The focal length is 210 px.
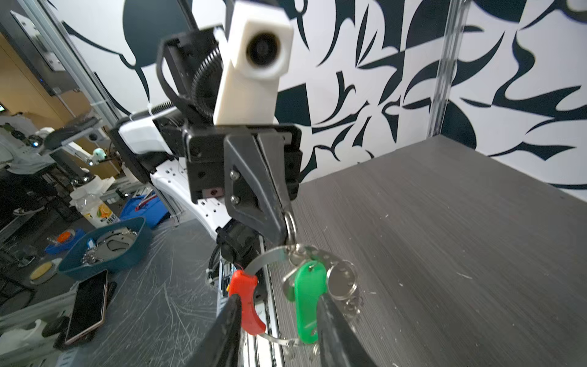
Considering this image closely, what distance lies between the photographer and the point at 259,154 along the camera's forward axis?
145 millimetres

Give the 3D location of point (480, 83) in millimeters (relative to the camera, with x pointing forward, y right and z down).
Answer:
(612, 598, -286)

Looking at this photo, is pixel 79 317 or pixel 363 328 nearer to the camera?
pixel 363 328

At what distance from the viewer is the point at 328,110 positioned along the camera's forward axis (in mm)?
697

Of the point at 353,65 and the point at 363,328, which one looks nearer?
the point at 363,328

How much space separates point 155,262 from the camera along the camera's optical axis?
0.615 m

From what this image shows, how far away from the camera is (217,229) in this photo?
1.424 feet

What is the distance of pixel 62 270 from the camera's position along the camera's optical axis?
60.1 centimetres

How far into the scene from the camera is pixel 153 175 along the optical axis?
17.66 inches

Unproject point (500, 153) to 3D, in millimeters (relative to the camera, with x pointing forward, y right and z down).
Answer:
(612, 656, -91)

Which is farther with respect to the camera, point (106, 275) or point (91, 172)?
point (91, 172)

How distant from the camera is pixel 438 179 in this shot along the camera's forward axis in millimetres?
596

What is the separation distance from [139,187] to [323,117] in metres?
0.938

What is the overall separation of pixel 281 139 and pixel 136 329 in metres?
0.567

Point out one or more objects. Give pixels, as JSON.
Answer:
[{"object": "small metal ring", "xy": [289, 222]}, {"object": "green-headed key", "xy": [306, 305]}]

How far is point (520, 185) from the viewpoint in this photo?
0.519m

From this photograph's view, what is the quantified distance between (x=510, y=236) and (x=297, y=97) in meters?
0.605

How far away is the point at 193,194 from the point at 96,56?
1.921 ft
